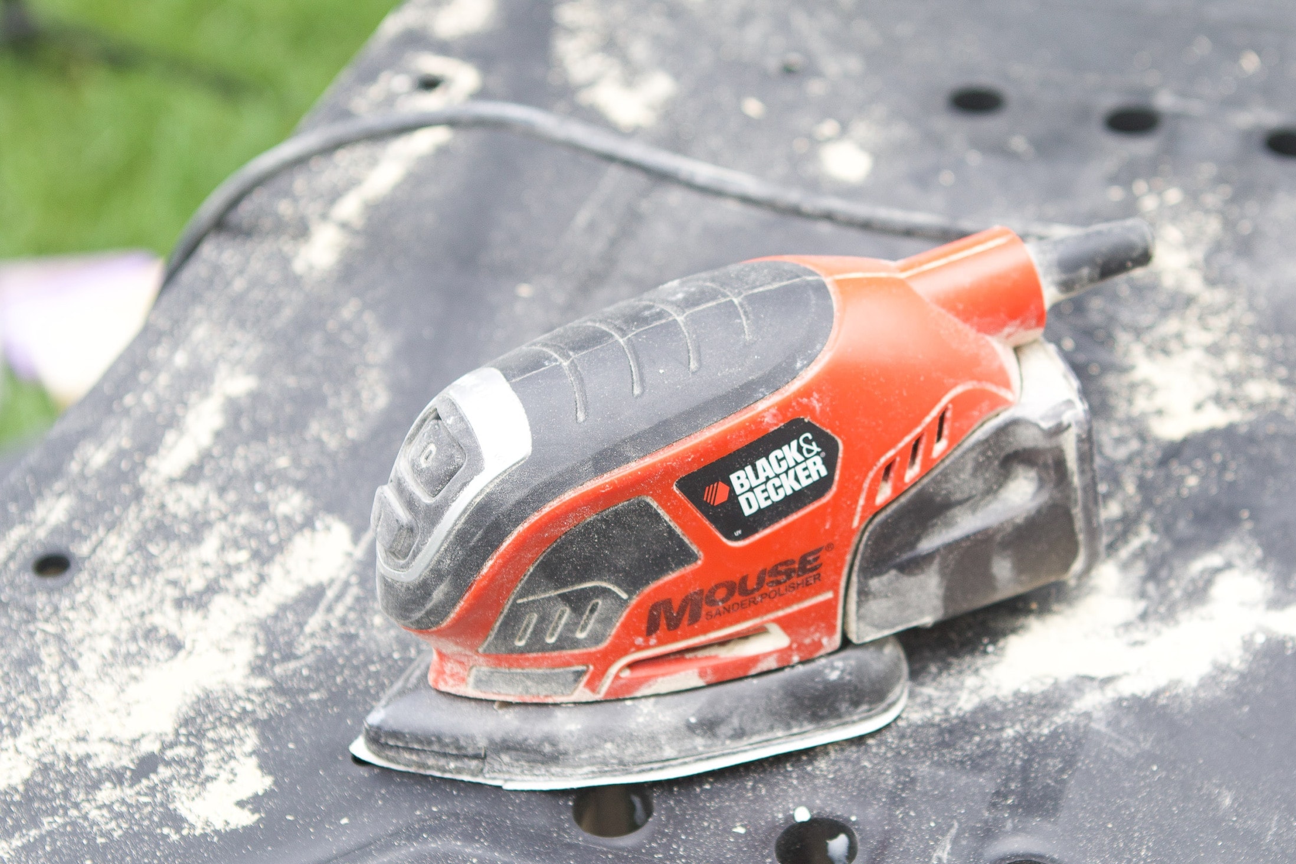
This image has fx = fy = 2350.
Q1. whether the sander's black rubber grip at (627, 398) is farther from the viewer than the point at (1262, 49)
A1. no

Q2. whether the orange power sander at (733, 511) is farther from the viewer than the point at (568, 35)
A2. no

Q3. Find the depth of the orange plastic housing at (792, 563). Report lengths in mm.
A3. 578 mm

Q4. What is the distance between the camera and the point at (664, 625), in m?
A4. 0.576 m

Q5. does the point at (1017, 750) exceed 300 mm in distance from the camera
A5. yes

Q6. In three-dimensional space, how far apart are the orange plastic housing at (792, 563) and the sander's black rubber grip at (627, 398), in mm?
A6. 61 mm

